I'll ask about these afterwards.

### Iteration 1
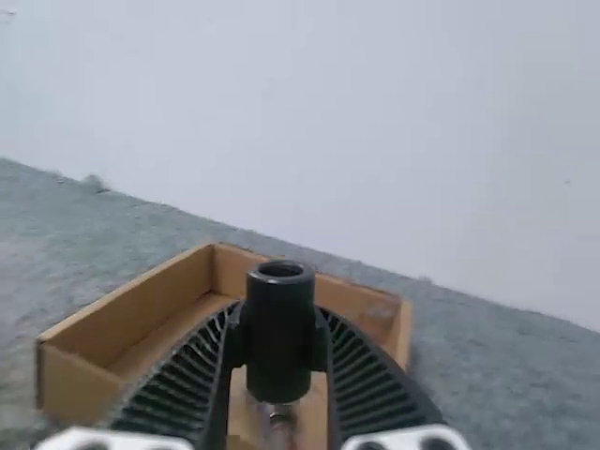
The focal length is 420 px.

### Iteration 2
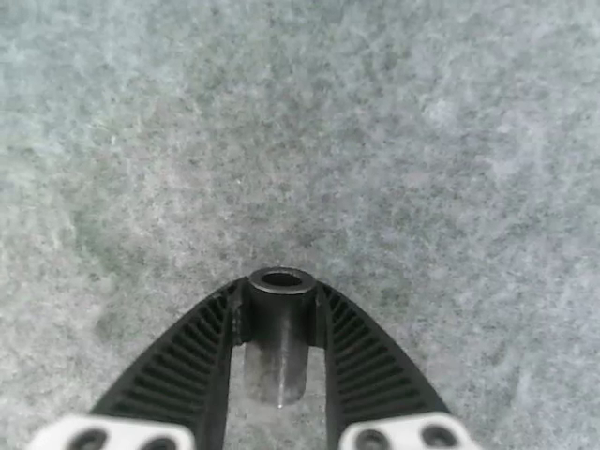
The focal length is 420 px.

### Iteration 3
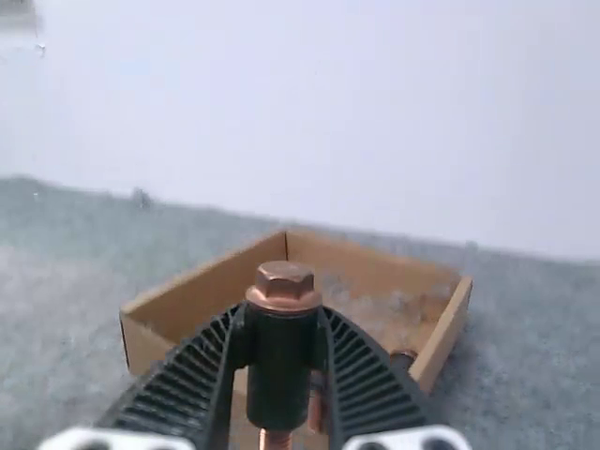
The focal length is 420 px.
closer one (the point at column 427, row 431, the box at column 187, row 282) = point at column 427, row 431
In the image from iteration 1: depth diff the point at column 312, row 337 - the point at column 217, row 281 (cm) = -20.7
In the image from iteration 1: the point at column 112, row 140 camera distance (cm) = 49.5
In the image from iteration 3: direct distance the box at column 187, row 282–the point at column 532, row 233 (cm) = 33.2
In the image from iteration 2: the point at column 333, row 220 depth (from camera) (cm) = 12.8
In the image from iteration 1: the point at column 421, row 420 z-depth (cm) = 8.0
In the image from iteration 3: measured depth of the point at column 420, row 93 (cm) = 40.0
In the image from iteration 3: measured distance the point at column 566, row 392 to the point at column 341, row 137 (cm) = 29.5
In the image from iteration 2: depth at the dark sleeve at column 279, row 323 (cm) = 11.2
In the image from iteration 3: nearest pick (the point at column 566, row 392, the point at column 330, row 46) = point at column 566, row 392
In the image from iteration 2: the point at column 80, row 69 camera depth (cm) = 12.8
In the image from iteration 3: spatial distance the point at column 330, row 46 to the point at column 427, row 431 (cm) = 39.7
